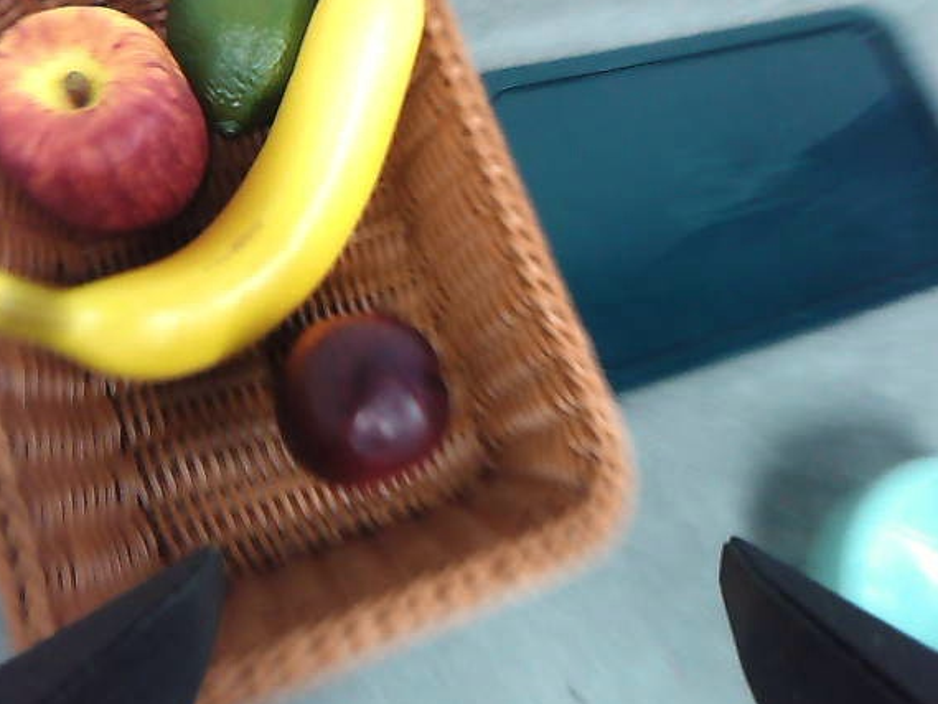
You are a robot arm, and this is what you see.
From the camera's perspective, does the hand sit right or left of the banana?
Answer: Right.
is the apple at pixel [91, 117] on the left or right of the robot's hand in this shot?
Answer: Left.
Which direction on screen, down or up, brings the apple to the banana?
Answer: Down.
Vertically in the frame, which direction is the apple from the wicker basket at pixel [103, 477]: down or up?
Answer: Up.
